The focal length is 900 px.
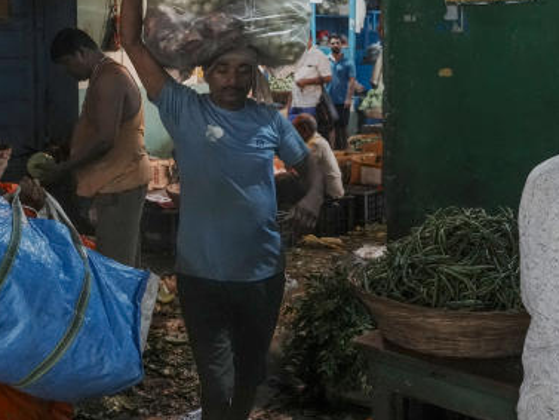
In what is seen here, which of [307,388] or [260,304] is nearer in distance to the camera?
[260,304]

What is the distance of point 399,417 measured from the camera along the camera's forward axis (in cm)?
337

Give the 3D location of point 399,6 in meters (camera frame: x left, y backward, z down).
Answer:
(-0.95, -7.00, -1.61)

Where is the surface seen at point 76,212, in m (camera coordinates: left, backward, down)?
(2.02, -9.54, 0.01)

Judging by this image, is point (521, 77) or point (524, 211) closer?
point (524, 211)

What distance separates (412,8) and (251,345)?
375 centimetres

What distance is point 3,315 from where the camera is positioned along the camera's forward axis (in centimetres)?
281

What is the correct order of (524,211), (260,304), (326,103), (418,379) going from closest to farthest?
(524,211), (418,379), (260,304), (326,103)

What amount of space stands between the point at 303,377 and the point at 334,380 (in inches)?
11.2

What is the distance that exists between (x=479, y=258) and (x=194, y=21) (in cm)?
160

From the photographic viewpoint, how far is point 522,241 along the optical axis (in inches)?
102

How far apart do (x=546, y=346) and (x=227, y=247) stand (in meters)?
1.68

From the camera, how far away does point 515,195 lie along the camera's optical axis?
648 cm

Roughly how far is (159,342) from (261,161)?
3.00m

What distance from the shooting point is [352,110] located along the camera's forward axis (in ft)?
54.3

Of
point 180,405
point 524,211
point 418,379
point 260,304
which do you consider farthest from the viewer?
point 180,405

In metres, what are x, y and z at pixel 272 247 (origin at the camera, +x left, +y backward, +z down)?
(0.02, -3.99, 0.16)

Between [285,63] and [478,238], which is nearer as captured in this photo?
[478,238]

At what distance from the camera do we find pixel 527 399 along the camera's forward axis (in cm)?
259

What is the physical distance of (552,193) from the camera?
2454mm

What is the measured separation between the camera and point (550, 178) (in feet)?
8.11

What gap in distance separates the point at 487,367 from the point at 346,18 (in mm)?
16812

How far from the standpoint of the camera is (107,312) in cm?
309
